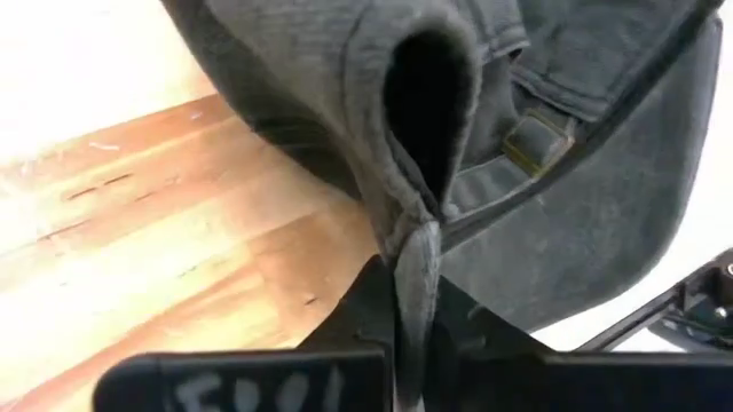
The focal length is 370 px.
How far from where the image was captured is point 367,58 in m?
0.08

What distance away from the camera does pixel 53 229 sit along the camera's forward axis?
104 mm

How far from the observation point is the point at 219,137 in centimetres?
11.3

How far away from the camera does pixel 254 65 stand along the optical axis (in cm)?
10.5

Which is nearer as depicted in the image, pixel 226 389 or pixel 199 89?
pixel 226 389

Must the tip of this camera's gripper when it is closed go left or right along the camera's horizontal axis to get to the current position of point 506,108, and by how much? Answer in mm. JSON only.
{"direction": "right", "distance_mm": 43}

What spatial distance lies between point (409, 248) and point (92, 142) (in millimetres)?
92

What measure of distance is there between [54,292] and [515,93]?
0.563 ft

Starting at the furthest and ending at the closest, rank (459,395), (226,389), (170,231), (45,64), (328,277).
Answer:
(328,277)
(170,231)
(45,64)
(459,395)
(226,389)

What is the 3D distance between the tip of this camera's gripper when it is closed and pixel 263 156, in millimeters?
58

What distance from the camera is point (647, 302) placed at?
0.22 m

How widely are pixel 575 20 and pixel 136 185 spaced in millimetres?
167

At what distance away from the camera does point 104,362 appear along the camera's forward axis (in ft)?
0.39

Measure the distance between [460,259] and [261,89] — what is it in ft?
0.32

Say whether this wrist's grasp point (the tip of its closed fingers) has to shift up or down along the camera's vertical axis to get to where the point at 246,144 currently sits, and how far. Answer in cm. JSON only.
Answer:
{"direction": "up", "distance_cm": 3.9}

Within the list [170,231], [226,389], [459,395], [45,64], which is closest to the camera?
[226,389]

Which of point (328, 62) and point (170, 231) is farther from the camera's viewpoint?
point (170, 231)

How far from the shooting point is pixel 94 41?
0.312 ft

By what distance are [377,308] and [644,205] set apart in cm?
15.5

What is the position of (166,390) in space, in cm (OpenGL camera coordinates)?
(-2.0, -1.8, -3.7)

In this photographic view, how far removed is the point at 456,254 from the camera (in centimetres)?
14.9

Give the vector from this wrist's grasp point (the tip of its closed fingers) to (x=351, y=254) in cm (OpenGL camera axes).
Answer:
(-1.7, 0.2, -3.1)

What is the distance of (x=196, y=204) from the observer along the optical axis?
0.12 metres

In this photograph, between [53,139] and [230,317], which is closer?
[53,139]

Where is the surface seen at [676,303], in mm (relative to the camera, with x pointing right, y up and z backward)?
(196, -60, -235)

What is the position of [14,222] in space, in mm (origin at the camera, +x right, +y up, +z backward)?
(-98, -4, -101)

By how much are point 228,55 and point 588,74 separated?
0.14 m
